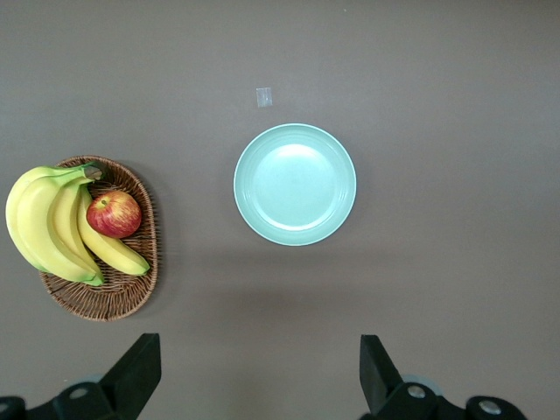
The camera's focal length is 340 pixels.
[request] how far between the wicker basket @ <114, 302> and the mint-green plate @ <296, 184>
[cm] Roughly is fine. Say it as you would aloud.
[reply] thirty-eight centimetres
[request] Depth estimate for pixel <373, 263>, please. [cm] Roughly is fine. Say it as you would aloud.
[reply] fifty-eight centimetres
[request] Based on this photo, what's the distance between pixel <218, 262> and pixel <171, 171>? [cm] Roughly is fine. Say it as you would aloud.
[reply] eighteen centimetres
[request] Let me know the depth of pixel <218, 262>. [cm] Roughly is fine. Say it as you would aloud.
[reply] fifty-nine centimetres
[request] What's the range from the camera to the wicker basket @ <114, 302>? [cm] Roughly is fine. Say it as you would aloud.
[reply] fifty-nine centimetres
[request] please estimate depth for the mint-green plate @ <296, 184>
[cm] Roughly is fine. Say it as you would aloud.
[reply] fifty-seven centimetres
